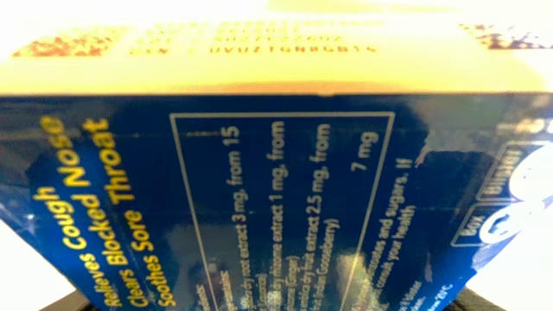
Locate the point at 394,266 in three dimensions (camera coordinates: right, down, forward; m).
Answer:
(0.022, 0.021, 0.052)

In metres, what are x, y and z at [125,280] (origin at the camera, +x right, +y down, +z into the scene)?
(-0.029, 0.024, 0.054)

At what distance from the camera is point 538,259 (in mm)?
181

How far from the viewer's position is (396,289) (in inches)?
2.23

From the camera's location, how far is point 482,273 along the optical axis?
0.629ft

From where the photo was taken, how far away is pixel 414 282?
55mm

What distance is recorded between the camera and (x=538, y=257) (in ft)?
0.592

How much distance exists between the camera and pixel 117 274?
0.053 metres

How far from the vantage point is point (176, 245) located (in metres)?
0.049

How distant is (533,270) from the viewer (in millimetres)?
185

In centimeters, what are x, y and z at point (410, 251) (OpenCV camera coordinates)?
(2.4, 1.7, 4.9)

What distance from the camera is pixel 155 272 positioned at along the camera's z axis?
5.3 cm
